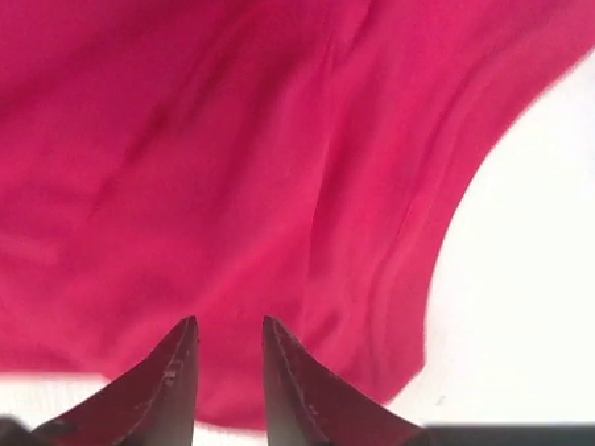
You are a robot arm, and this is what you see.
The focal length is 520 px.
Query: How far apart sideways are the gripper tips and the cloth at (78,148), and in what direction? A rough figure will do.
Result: 5 cm left
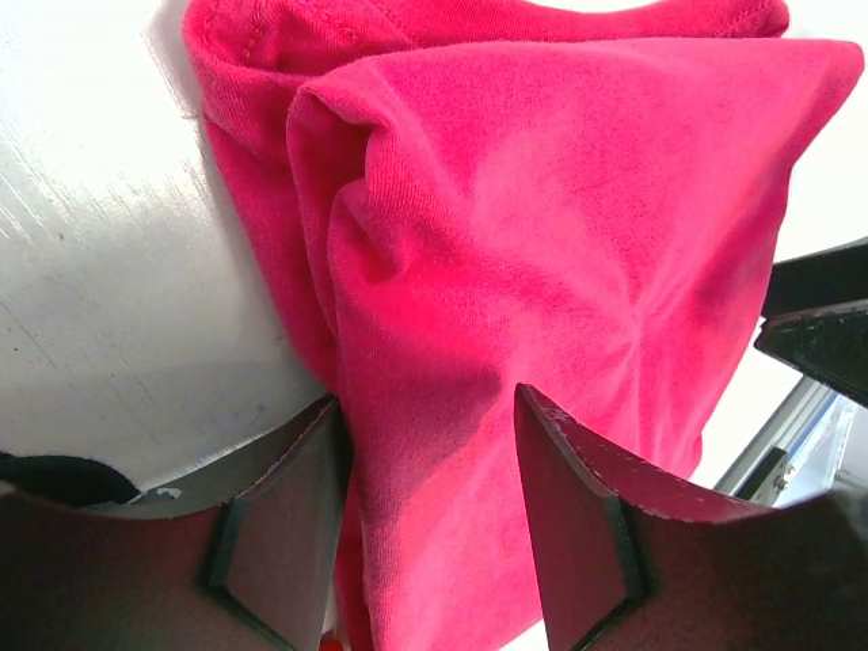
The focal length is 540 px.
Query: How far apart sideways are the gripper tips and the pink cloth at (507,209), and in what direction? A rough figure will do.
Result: 2 cm right
